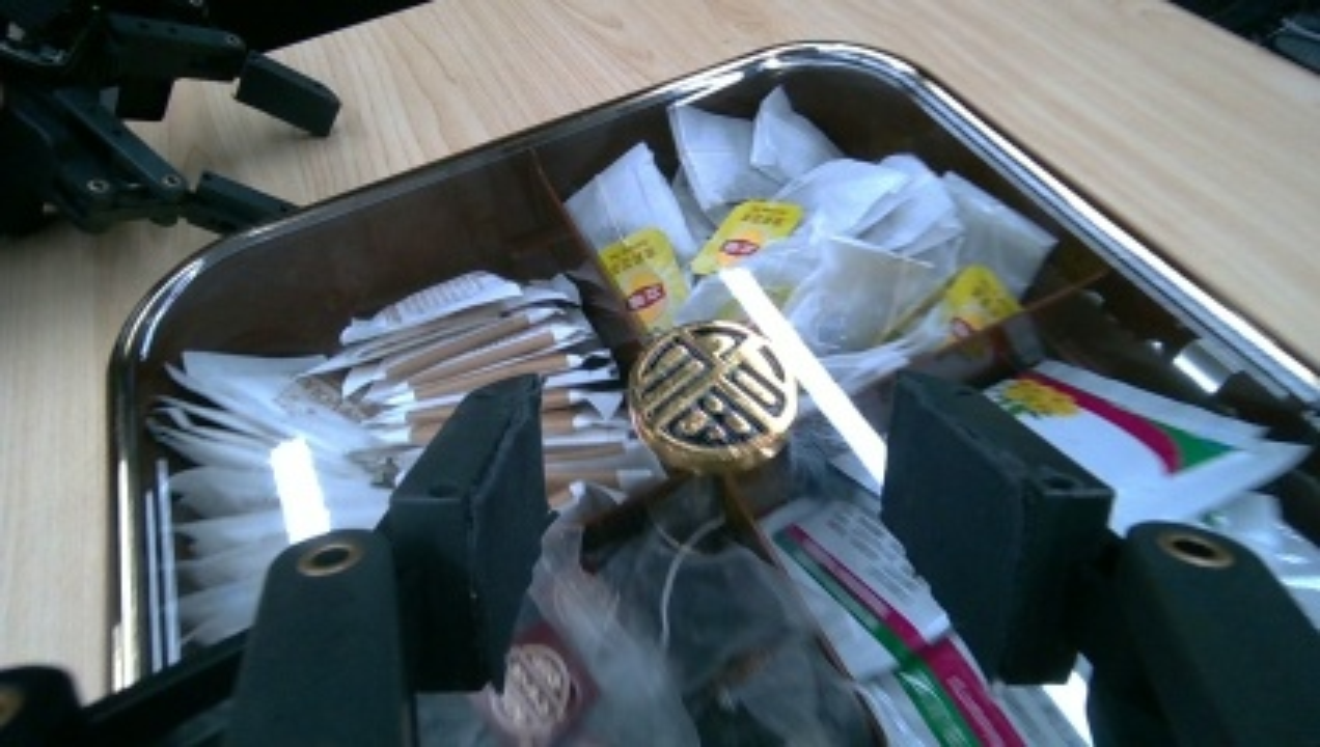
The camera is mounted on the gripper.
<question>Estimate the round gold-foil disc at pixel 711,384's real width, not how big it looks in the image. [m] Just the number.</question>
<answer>0.032</answer>
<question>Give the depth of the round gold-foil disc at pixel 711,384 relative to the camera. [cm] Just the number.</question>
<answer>13.5</answer>
